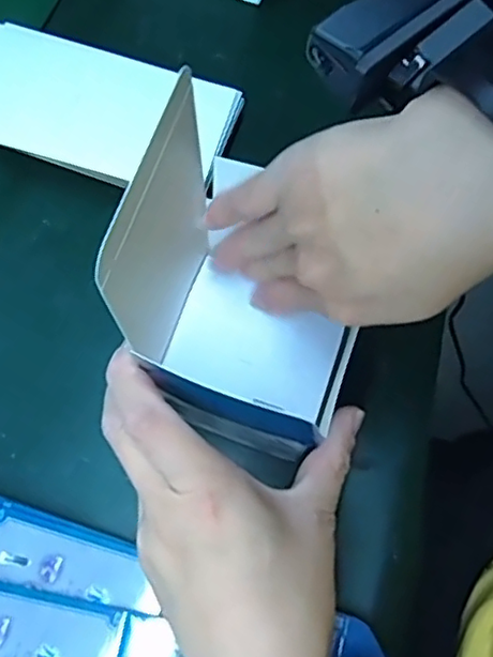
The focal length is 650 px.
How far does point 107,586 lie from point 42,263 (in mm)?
177

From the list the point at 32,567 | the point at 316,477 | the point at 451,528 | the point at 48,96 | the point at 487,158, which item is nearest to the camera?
the point at 487,158

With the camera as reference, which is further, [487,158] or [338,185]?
[338,185]

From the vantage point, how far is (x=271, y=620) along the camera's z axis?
0.756ft

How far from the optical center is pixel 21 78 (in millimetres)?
362

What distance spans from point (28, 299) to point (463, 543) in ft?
1.195

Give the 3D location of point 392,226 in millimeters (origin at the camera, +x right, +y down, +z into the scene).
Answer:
(46, -33, 206)

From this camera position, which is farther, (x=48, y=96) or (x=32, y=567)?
(x=48, y=96)

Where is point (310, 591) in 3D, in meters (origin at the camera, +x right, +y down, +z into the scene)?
(0.022, 0.092, 0.243)

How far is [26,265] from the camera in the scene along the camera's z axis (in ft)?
1.224

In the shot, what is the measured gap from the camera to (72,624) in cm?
30.4

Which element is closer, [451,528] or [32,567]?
[32,567]

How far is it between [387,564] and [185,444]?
143mm

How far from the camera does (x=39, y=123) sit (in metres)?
0.354

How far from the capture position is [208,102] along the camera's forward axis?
368 millimetres

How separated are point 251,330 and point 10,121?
0.184 m

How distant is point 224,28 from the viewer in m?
0.428

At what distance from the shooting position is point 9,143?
0.351 meters

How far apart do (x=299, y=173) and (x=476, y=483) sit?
1.234 feet

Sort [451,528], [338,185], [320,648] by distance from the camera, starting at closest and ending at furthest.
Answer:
[338,185] → [320,648] → [451,528]

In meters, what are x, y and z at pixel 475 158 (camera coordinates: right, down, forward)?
(0.065, -0.049, 0.184)

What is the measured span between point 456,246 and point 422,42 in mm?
67

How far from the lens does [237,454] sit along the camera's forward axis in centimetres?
26.6
